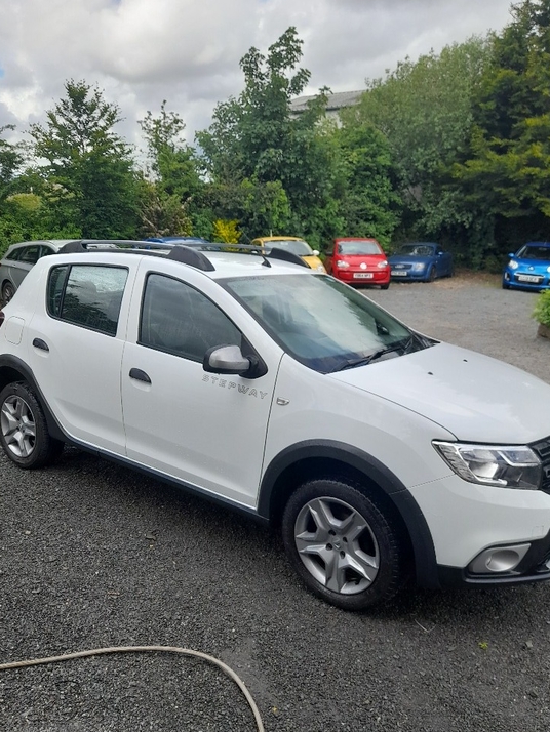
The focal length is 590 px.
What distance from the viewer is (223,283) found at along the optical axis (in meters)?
3.38

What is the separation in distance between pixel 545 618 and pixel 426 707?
96 cm

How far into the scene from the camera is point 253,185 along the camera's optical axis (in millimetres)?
19696

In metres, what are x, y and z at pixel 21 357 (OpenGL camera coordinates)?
(-1.84, 0.06, -4.25)

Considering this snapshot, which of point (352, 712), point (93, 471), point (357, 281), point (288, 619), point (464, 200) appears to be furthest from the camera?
point (464, 200)

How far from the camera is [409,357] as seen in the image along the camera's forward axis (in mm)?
3388

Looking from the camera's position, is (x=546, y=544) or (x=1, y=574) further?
(x=1, y=574)

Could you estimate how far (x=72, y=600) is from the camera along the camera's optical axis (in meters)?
2.97

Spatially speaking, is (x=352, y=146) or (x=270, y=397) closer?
(x=270, y=397)

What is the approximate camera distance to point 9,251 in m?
11.7

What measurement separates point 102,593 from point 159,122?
64.7 feet

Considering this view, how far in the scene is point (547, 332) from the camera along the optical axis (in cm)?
1014

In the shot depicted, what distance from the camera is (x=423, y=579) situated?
2.72 meters

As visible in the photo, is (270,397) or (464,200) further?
(464,200)

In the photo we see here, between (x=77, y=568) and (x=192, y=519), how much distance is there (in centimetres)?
81

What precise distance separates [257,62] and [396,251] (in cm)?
867

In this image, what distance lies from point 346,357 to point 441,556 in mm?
1121

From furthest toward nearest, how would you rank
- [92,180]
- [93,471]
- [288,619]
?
[92,180] → [93,471] → [288,619]

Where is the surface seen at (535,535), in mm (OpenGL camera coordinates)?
(1138, -744, -2598)

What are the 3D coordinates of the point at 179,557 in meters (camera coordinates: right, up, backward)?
(-0.55, -1.10, -3.38)

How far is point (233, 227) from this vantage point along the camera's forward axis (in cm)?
1925

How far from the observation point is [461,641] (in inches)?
110

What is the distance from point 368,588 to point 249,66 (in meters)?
20.6
